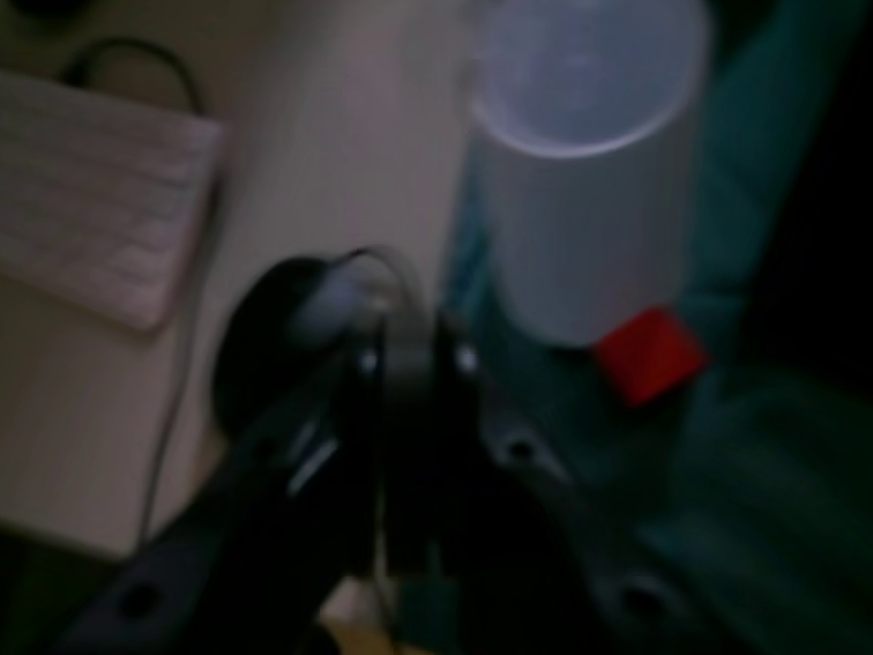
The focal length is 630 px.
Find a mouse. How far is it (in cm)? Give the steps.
Location: (293, 318)
Edges: (211, 393), (350, 267)
Span in the image = √((350 − 211)² + (393 − 267)²) = 188 px
Actual span ≈ 8.9 cm
Depth = focal length × actual span ÷ span in the image = 630 × 8.9 ÷ 188 = 29.8 cm
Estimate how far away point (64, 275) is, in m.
0.36
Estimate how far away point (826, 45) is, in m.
0.26
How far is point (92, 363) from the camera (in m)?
0.35
